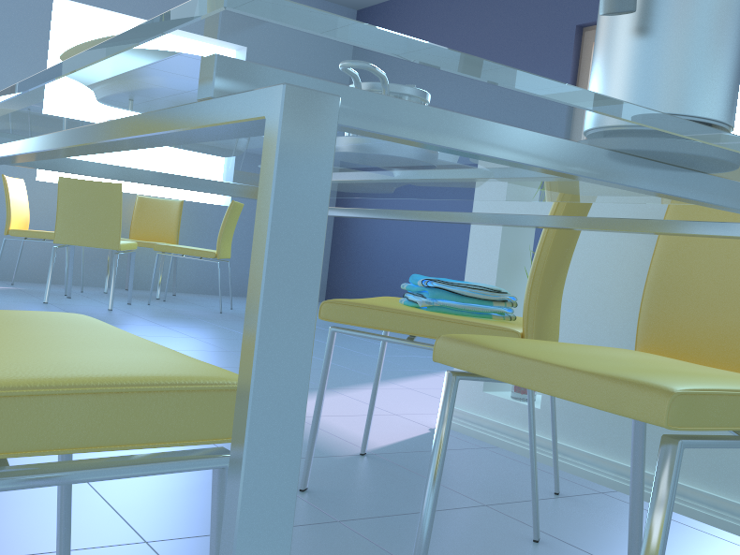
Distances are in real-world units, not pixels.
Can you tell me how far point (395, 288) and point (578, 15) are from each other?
235 centimetres

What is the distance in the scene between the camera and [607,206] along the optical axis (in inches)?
79.0

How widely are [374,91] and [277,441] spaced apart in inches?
8.9

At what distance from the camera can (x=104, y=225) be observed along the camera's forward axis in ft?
14.9

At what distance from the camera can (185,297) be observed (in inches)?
237

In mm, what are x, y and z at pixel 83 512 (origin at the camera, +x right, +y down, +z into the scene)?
(-472, 388, 1359)

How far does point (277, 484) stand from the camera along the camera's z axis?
399 mm

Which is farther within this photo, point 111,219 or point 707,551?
point 111,219

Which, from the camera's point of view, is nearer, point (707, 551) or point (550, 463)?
point (707, 551)

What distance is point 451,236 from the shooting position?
5.84 m

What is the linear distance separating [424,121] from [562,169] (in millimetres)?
132

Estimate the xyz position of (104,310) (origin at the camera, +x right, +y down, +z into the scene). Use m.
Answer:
(-1.45, 0.18, 4.51)

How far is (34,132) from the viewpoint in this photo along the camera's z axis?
3.27 ft

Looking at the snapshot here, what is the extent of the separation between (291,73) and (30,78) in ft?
0.97

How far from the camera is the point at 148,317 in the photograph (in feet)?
14.4

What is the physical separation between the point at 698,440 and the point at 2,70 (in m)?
5.66

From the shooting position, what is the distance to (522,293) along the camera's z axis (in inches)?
92.9

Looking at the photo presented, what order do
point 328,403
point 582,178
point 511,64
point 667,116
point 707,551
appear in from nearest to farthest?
point 667,116 → point 582,178 → point 707,551 → point 328,403 → point 511,64

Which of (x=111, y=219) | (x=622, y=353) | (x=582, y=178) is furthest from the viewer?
(x=111, y=219)

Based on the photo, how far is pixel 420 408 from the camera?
8.71 feet

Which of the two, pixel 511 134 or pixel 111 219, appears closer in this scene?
pixel 511 134

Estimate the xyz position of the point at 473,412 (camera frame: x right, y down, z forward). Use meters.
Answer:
(0.29, 0.38, 2.33)

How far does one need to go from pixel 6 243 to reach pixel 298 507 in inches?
188
